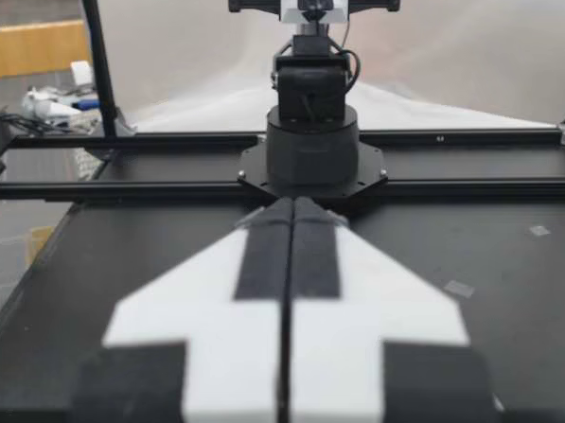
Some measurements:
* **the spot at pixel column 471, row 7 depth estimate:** 97.3 centimeters
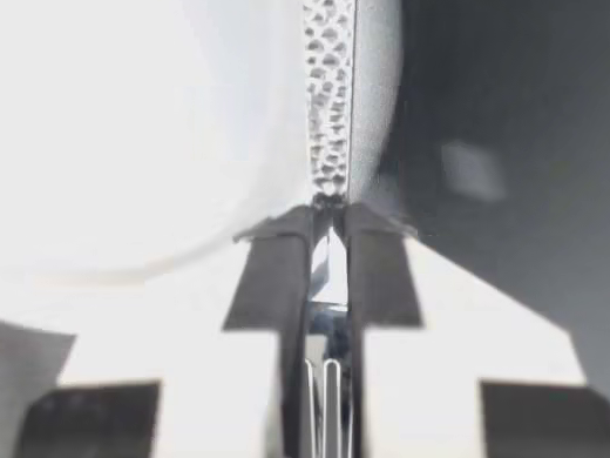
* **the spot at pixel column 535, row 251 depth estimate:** 25.4 centimeters
